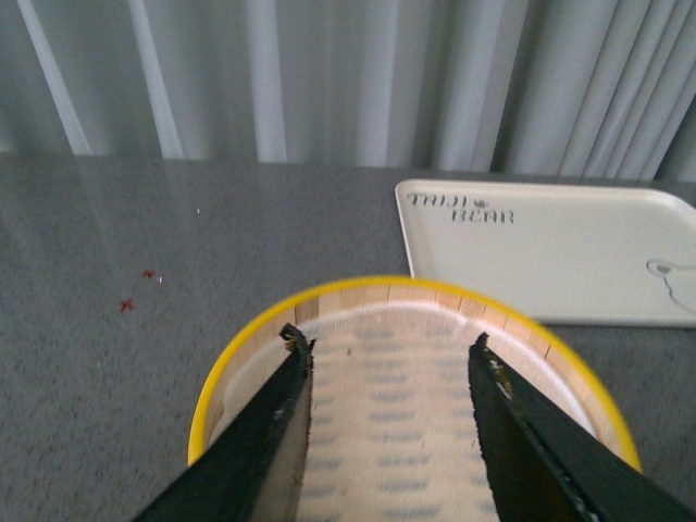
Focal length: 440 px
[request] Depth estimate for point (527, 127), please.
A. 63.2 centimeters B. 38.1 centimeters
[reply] A
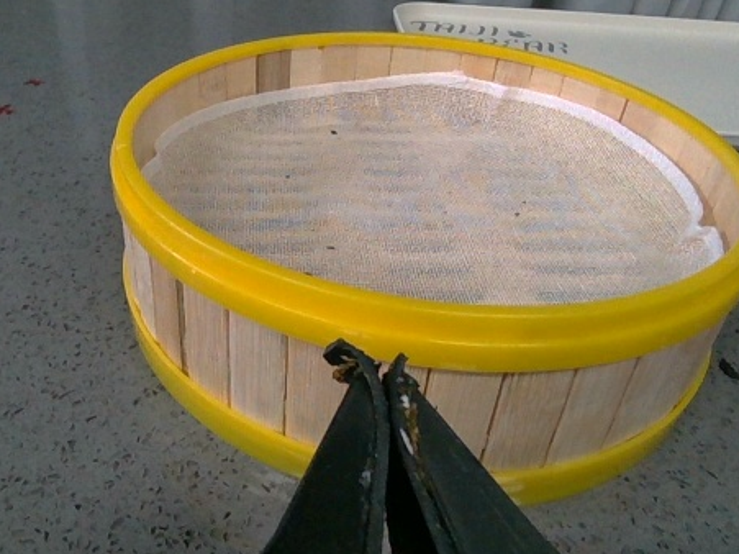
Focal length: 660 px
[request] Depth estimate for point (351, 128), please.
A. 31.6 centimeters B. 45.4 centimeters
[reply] A
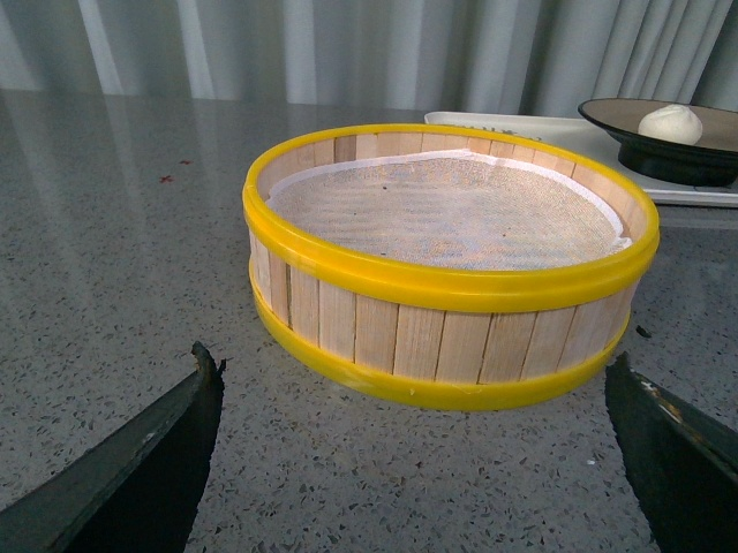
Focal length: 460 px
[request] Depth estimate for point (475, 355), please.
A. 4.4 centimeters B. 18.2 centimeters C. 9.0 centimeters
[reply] B
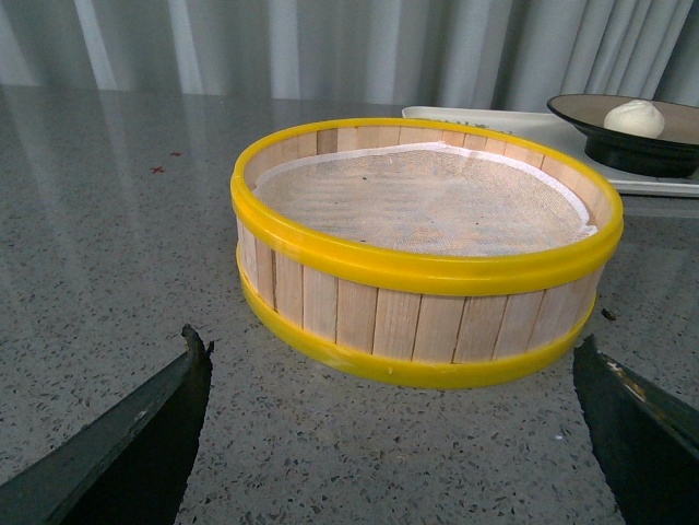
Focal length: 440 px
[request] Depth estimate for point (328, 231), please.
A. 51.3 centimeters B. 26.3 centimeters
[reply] B
